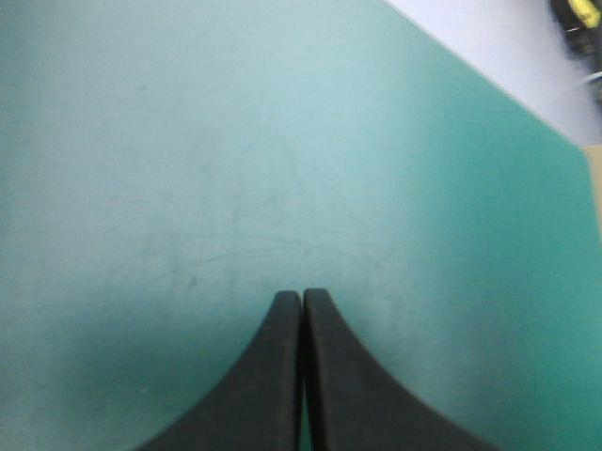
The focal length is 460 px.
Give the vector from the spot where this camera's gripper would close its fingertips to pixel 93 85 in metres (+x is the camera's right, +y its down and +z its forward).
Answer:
(-0.133, -0.107, 0.182)

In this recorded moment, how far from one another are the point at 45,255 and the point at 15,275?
1.8 centimetres

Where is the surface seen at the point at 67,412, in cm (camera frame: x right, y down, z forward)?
(-12.4, 11.4, 25.4)

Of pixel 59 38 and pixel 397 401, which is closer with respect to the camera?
pixel 397 401

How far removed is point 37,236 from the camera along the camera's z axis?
263mm

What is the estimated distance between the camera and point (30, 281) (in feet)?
0.840

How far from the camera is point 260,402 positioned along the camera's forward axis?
0.070 m

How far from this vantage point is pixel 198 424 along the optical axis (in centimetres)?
6.5

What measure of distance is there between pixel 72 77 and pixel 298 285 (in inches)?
8.63

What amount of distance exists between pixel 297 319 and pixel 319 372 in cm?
2.0

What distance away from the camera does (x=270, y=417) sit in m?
0.066

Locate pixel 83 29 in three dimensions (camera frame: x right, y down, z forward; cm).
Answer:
(-13.9, -11.2, 30.5)

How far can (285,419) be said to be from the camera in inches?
2.58

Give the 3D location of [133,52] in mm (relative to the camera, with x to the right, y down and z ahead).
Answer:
(-114, -104, 324)

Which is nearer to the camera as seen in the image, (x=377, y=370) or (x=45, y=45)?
(x=377, y=370)

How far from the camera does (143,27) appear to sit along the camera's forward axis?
33.3 centimetres

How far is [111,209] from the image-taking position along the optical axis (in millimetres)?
292

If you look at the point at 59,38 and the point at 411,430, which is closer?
the point at 411,430

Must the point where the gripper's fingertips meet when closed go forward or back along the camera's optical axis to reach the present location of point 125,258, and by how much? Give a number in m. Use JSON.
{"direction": "forward", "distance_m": 0.171}

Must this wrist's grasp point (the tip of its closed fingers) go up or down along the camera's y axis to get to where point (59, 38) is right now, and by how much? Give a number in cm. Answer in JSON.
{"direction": "up", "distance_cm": 13.4}

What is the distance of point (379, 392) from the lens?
0.238 feet

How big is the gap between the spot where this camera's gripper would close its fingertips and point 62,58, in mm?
257
